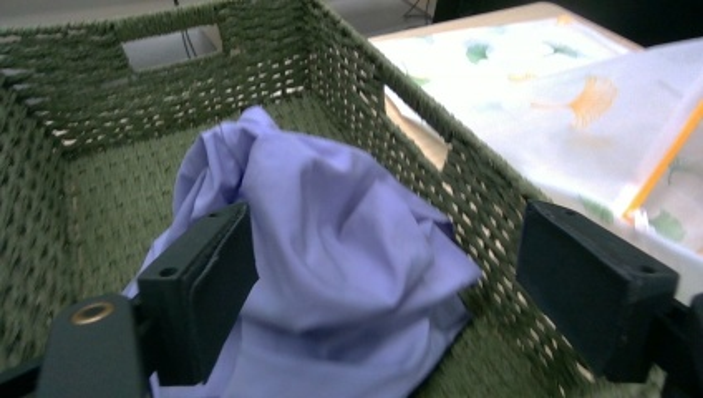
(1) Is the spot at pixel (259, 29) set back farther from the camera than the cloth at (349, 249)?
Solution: Yes.
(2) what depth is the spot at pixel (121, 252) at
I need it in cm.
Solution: 27.2 cm from the camera.
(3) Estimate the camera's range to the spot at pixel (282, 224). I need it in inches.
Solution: I'd estimate 6.0 in.
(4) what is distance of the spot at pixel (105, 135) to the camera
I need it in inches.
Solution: Roughly 13.1 in.
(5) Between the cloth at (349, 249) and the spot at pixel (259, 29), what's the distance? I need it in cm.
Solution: Looks like 25.8 cm.
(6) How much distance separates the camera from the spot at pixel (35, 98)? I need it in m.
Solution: 0.289 m, roughly.
